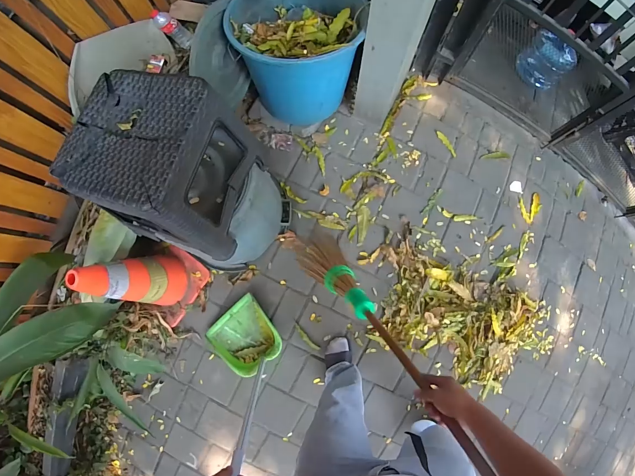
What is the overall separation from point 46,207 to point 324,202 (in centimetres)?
110.9

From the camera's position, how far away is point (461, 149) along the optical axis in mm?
1512

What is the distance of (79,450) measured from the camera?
121.2 cm

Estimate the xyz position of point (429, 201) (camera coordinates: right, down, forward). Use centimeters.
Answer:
(50.3, -17.5, 148.0)

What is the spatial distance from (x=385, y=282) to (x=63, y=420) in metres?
1.48

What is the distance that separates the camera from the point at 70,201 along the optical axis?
960mm

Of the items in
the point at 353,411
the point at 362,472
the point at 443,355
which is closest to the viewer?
the point at 362,472

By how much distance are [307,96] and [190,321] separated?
1.06 meters

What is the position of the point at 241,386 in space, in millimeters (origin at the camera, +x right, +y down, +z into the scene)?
(-333, 649, 1362)

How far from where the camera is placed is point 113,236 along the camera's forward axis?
1.00 metres

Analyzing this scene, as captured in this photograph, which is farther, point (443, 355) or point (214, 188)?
point (443, 355)

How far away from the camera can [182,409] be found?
1349mm

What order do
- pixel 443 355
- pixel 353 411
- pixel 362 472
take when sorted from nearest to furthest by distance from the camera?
pixel 362 472
pixel 353 411
pixel 443 355

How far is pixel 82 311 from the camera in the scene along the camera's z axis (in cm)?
71.3

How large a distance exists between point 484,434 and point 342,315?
1.03 m

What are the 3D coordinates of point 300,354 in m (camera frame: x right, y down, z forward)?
(-0.068, 0.495, 1.385)

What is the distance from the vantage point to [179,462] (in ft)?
4.27

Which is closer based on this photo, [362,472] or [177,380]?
[362,472]

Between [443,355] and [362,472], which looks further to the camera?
[443,355]

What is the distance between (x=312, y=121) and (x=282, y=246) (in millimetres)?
572

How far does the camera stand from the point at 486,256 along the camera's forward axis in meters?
1.45

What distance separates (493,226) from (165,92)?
1458 millimetres

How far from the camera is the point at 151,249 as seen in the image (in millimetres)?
1341
